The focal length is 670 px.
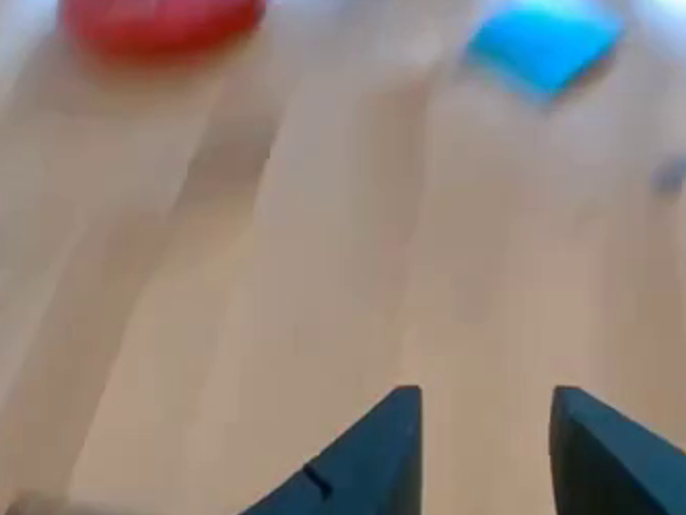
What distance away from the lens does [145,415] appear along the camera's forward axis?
0.323 metres

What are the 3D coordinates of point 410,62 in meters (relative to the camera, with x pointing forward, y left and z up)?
(0.455, -0.047, 0.130)

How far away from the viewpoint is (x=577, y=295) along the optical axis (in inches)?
12.86

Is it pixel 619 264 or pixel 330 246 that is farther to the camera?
pixel 330 246

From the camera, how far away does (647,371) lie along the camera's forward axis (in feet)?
0.972

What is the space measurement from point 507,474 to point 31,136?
1.201ft

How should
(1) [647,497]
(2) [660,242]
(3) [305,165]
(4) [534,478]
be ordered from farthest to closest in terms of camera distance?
(3) [305,165], (2) [660,242], (4) [534,478], (1) [647,497]

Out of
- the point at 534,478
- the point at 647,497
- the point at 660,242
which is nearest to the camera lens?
the point at 647,497

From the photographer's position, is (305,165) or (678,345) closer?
(678,345)

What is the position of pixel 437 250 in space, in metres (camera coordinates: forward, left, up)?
(0.357, -0.052, 0.004)

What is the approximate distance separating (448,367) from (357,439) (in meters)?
0.238

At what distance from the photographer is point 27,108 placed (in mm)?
477

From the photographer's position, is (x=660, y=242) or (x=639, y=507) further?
(x=660, y=242)

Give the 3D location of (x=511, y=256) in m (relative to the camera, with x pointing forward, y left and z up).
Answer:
(0.348, -0.090, 0.001)

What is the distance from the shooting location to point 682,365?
0.295 m

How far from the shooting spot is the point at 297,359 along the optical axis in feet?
1.081

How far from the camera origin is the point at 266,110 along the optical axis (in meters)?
0.445

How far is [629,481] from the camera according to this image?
69 millimetres

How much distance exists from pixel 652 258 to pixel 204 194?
255 millimetres

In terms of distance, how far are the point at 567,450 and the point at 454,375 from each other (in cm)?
22.4

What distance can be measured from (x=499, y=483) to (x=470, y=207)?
0.517 feet

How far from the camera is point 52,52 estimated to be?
1.685ft

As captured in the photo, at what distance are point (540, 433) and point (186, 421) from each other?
0.538 feet
